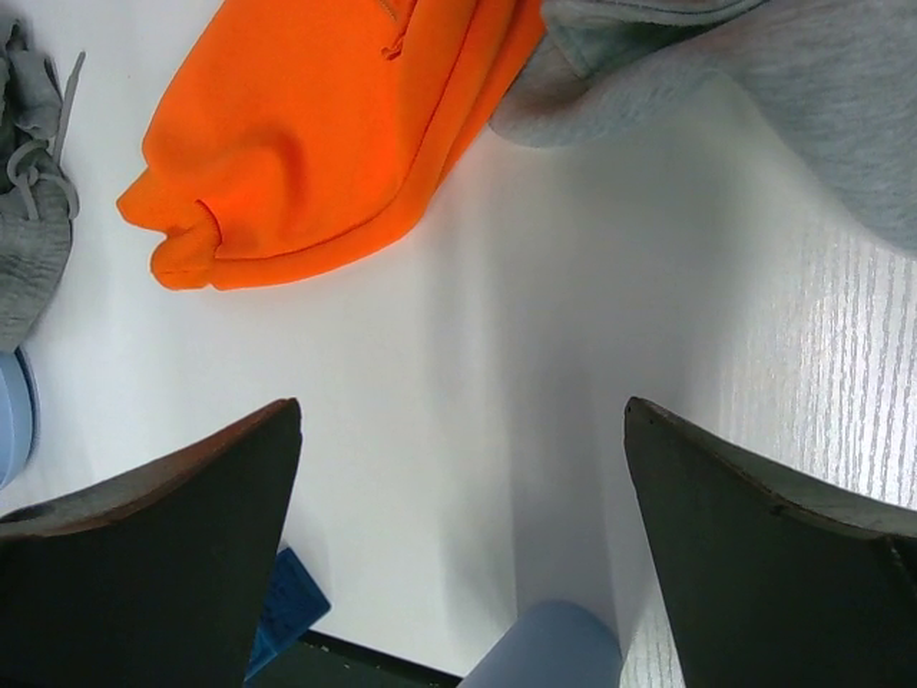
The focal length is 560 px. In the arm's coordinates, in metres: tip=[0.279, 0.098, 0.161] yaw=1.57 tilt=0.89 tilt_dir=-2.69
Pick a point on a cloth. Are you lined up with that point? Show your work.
Cloth: pixel (826, 65)
Going straight down, the gripper lands at: (604, 350)
Gap right in the picture ≈ 0.083 m
Gap up in the picture ≈ 0.094 m
Picture right, in the arm's axes = (cos(yaw), sin(yaw)) = (cos(1.57), sin(1.57)) = (0.001, 1.000)
Picture up, in the arm's axes = (-sin(yaw), cos(yaw)) = (-1.000, 0.001)
Move = gap right × picture right + gap up × picture up = 0.083 × (0.001, 1.000) + 0.094 × (-1.000, 0.001) = (-0.094, 0.083) m
Goal = tip + move = (0.279, 0.098) + (-0.094, 0.083) = (0.185, 0.181) m
Length of the move = √((-0.094)² + 0.083²) = 0.125 m
Lined up (within 0.02 m)? 0.125 ≥ 0.02, so no
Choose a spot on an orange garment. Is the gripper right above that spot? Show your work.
Orange garment: pixel (313, 121)
Going straight down, the gripper lands at: (604, 350)
Gap right in the picture ≈ -0.171 m
Gap up in the picture ≈ 0.129 m
Picture right, in the arm's axes = (cos(yaw), sin(yaw)) = (cos(1.57), sin(1.57)) = (0.001, 1.000)
Picture up, in the arm's axes = (-sin(yaw), cos(yaw)) = (-1.000, 0.001)
Move = gap right × picture right + gap up × picture up = -0.171 × (0.001, 1.000) + 0.129 × (-1.000, 0.001) = (-0.129, -0.171) m
Goal = tip + move = (0.279, 0.098) + (-0.129, -0.171) = (0.150, -0.073) m
Length of the move = √((-0.129)² + (-0.171)²) = 0.214 m
Lined up (within 0.02 m)? 0.214 ≥ 0.02, so no
